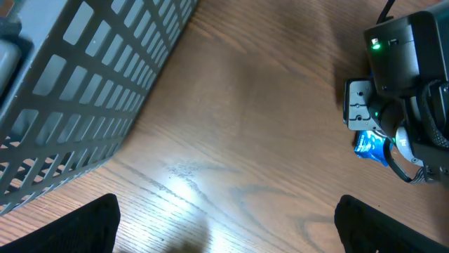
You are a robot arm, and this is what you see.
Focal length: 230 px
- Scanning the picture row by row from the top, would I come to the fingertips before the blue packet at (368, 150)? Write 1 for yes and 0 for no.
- 0.
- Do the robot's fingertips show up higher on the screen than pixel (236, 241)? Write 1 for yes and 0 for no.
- 1.
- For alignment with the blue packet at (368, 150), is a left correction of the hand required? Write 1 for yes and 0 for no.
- 0
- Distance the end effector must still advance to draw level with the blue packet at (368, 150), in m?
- About 0.229 m.
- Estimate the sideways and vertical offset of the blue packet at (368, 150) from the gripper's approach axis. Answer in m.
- Right 0.221 m and down 0.114 m.
